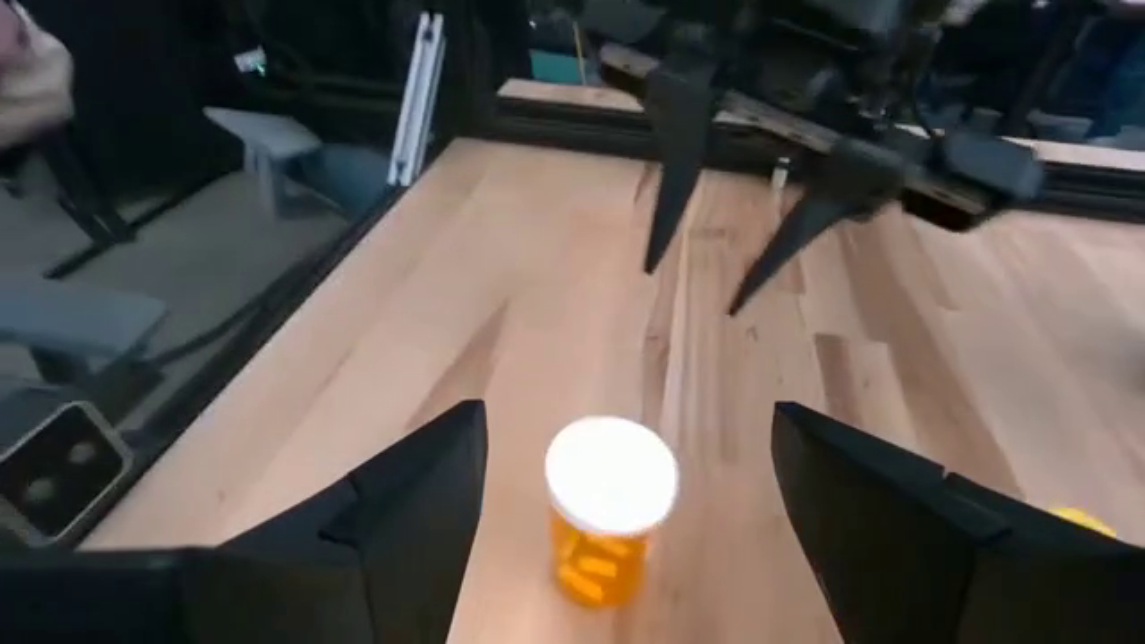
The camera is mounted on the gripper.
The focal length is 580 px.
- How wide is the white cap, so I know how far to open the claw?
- ~4.5 cm.
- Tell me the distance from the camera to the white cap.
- ~20.1 cm.
